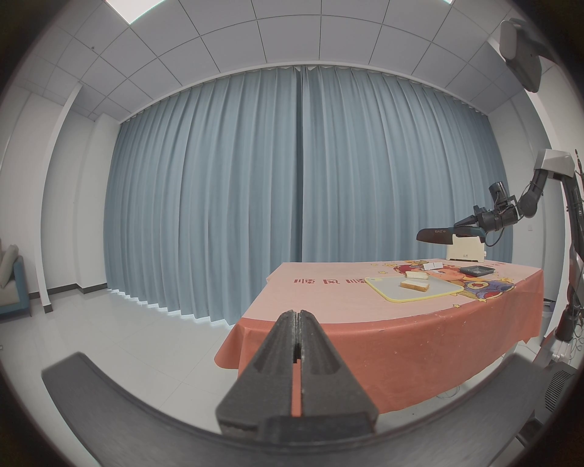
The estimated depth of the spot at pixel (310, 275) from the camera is 22 in.
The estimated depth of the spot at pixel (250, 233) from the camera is 52 in.
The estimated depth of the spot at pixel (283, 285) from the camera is 18 in.
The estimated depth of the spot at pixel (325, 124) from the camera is 49 in.
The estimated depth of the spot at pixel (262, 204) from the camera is 52 in.
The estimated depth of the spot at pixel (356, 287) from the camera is 17 in.
